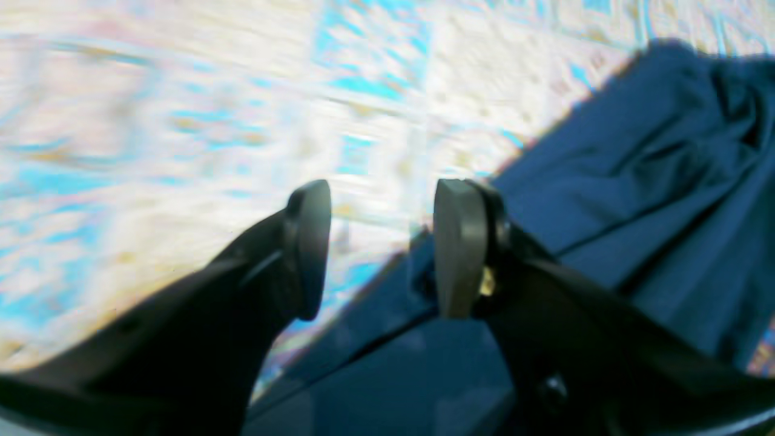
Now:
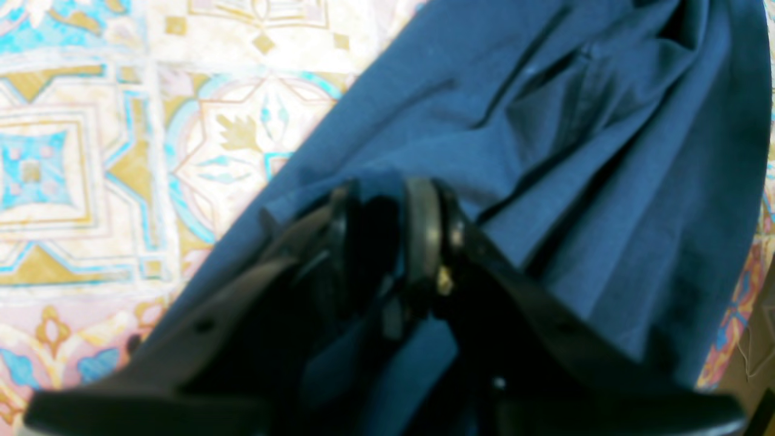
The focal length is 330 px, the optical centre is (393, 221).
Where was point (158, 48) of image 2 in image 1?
[430, 107]
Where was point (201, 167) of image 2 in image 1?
[439, 173]
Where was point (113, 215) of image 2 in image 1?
[390, 190]
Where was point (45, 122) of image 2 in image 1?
[367, 133]
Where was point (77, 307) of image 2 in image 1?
[363, 235]
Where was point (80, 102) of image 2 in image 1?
[386, 127]
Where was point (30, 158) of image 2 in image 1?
[358, 150]
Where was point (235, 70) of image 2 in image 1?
[466, 124]
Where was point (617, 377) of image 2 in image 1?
on the gripper
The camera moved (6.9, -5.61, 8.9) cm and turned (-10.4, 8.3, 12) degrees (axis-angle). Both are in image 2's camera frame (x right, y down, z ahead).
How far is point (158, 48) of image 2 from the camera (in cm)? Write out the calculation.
Match in image 1: (430, 107)
Lens distortion: small
Corrected for the turn = (430, 107) rotated by (10.4, -8.3, -12) degrees = (350, 34)
Disparity in x = 350 - 158 = 192 px
Pixels from centre = 350 - 393 = -43 px
Depth = (focal length · move right - pixels from centre · move ahead) / disparity = (330 · 6.9 - (-43) · 8.9) / 192 = (2277 - (-382.7)) / 192 = 2659.7 / 192 = 13.9 cm
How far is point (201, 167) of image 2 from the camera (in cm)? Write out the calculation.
Match in image 1: (439, 173)
Lens distortion: small
Corrected for the turn = (439, 173) rotated by (10.4, -8.3, -12) degrees = (374, 106)
Disparity in x = 374 - 201 = 173 px
Pixels from centre = 374 - 393 = -19 px
Depth = (focal length · move right - pixels from centre · move ahead) / disparity = (330 · 6.9 - (-19) · 8.9) / 173 = (2277 - (-169.1)) / 173 = 2446.1 / 173 = 14.1 cm
